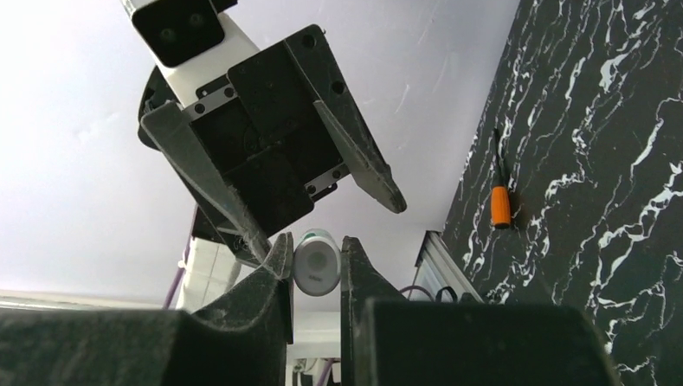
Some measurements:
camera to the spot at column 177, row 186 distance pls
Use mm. I'd say 749 mm.
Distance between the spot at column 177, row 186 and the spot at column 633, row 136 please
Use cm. I get 72.9 cm.
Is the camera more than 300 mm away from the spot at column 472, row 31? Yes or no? Yes.
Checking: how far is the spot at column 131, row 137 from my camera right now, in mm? Somewhere near 709 mm.
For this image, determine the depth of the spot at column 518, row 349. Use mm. It's about 31 mm away.
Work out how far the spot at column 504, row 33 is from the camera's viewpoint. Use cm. It's 67.0 cm away.
